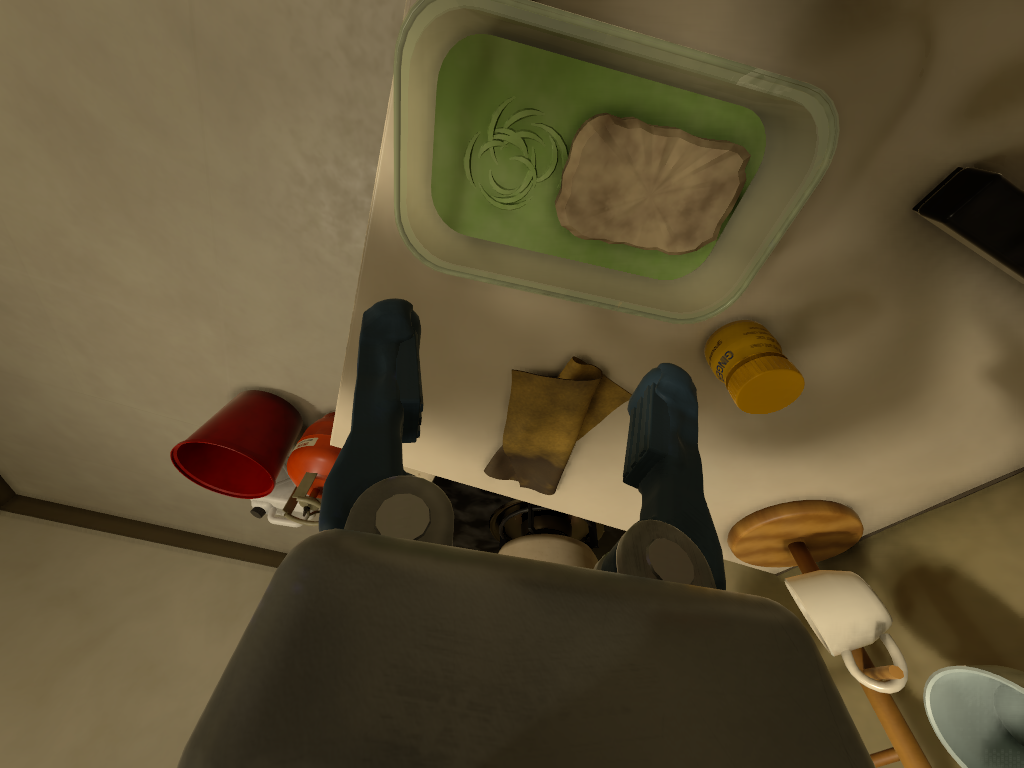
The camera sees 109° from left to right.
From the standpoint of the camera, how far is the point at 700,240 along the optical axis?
7.90 inches

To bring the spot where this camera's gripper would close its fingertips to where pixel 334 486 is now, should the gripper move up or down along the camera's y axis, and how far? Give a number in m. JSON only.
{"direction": "down", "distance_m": 0.027}

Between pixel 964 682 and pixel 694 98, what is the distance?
466 millimetres

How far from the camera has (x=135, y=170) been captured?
1003 millimetres

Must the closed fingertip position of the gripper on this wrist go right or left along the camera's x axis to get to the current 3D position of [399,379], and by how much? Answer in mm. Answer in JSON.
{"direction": "left", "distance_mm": 34}

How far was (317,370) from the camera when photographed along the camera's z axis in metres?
1.442

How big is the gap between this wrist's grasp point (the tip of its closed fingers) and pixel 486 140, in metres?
0.136

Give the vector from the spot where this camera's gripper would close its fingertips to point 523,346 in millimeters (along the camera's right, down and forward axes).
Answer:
(2, -21, 167)

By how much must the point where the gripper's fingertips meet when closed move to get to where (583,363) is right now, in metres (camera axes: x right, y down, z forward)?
(0.051, -0.008, 0.173)

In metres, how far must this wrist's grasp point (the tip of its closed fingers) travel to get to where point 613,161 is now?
0.121

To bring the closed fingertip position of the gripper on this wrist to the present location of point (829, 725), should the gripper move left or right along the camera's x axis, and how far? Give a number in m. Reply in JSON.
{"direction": "right", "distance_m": 0.030}

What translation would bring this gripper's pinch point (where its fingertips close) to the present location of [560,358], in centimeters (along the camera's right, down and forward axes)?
(3.2, -1.2, 17.2)

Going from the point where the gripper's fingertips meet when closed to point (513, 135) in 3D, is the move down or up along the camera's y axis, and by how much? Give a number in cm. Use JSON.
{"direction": "up", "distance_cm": 11.7}

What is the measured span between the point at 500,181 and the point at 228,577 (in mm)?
3112

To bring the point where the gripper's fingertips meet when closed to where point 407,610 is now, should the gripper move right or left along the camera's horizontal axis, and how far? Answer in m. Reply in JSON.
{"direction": "left", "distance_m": 0.018}

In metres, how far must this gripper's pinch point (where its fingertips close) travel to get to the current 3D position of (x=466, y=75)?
0.148

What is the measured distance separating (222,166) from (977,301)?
55.93 inches

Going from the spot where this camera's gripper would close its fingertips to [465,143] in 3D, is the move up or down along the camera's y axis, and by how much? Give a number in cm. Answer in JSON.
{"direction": "up", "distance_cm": 11.6}

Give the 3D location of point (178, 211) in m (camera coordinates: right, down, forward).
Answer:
(-0.972, -0.503, 1.069)

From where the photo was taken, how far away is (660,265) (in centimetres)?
22.7
